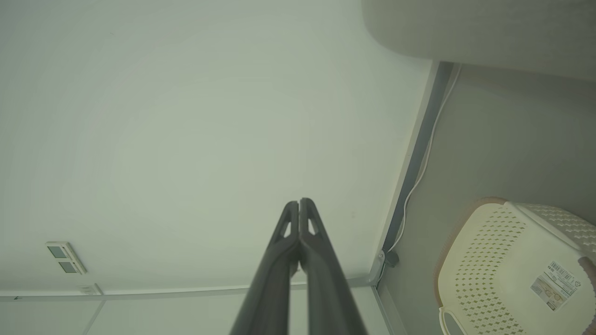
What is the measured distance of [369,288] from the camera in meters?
1.085

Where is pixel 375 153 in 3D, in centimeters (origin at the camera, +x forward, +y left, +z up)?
(79.8, -28.3, 10.3)

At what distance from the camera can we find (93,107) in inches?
24.40

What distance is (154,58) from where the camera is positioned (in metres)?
0.581

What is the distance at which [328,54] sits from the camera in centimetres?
62.4

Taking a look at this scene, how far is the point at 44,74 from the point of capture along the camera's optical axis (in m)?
0.562

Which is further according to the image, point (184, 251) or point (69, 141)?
point (184, 251)

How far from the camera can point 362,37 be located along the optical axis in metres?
0.612

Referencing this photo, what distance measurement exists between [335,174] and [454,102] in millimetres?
418

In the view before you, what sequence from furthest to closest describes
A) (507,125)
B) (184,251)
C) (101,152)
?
1. (184,251)
2. (101,152)
3. (507,125)

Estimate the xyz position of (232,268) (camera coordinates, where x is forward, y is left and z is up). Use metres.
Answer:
(0.997, 0.273, -0.371)

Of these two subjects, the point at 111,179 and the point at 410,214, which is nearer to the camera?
the point at 111,179

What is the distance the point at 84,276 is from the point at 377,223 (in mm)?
1253

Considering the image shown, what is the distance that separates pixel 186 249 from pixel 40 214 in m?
0.503

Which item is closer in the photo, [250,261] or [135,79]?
[135,79]

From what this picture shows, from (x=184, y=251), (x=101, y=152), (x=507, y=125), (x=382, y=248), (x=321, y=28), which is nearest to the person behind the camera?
(x=507, y=125)

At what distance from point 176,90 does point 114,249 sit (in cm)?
68.4

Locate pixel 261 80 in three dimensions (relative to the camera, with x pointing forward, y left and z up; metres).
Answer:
(0.637, 0.091, 0.285)

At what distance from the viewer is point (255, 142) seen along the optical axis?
28.52 inches

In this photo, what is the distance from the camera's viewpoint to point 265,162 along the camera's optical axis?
764 mm

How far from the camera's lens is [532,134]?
0.444 metres

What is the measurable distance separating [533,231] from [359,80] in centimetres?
54.7

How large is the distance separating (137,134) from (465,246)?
0.896 metres
